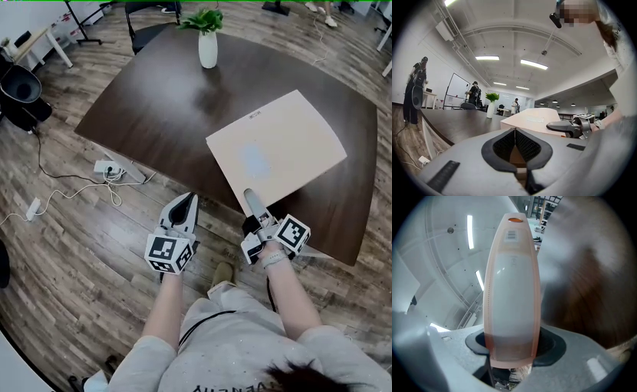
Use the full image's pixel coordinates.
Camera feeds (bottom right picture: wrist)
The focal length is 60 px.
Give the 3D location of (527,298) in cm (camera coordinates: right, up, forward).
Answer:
(1.6, -0.5, 7.2)

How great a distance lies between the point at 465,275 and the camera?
7.917ft

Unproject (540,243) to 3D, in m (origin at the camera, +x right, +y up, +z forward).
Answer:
(1.793, 3.583, 3.041)

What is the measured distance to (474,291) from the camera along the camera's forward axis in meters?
3.506

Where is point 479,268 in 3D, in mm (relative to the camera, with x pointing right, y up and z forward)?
(-2343, 1760, 3364)

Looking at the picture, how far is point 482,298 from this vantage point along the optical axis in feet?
12.166

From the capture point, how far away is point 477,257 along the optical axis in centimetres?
275.3

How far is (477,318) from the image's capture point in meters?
3.138

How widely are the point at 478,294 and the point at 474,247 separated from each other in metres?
3.269

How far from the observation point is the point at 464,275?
92.05 inches

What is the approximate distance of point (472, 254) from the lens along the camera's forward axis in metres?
2.344

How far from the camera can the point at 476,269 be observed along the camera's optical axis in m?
3.073

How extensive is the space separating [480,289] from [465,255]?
2.659m

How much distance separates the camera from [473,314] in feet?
9.243
